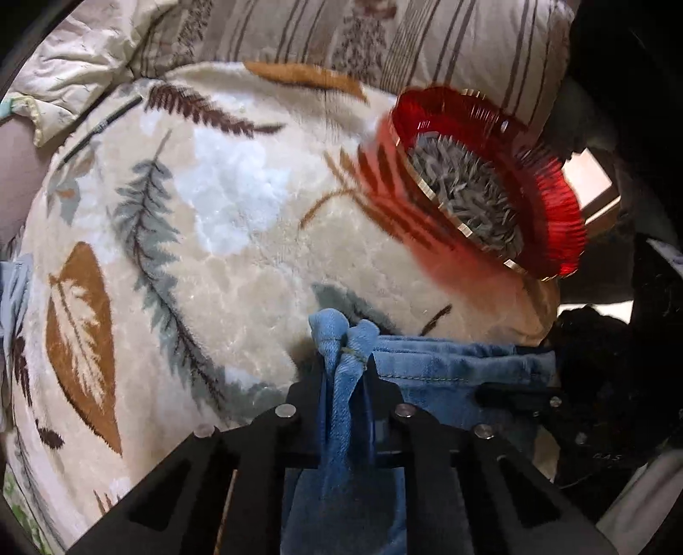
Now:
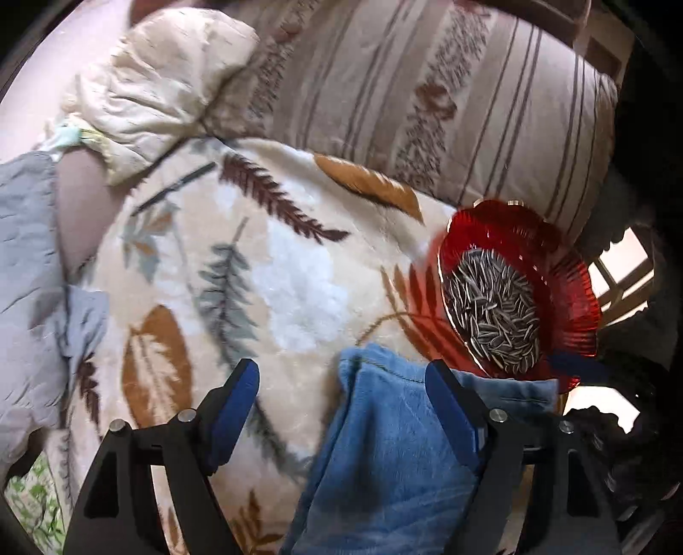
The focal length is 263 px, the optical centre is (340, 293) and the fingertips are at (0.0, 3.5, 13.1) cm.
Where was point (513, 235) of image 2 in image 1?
[471, 122]
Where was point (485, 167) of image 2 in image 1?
[431, 58]
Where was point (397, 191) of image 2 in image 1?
[337, 77]
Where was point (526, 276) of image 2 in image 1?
[493, 163]
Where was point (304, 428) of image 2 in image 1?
[245, 342]
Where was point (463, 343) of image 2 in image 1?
[434, 223]
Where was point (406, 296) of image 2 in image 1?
[357, 177]
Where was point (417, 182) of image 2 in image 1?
[357, 77]
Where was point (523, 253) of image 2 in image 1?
[484, 140]
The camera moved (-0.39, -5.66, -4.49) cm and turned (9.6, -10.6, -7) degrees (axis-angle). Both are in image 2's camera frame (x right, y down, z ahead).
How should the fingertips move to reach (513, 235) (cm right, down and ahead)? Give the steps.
Same point in image 1: (471, 122)
Lens distortion: too large to triangulate
Depth ~ 24.5 cm
Right of the camera ~ 19.7 cm
Down from the camera ~ -6.6 cm
Offset = (right, down, depth) - fingertips = (19.7, -6.6, 24.5) - (0.0, 3.5, 13.1) = (19.7, -10.1, 11.4) cm
Would closing now pinch that exact spot? no
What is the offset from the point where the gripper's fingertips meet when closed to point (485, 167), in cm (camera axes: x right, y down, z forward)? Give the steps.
Same point in image 1: (431, 58)
Lens distortion: too large to triangulate
Depth ~ 23.7 cm
Right of the camera ~ 16.4 cm
Down from the camera ~ -14.2 cm
Offset = (right, down, depth) - fingertips = (16.4, -14.2, 23.7) - (0.0, 3.5, 13.1) = (16.4, -17.7, 10.6) cm
Would closing now pinch that exact spot? no
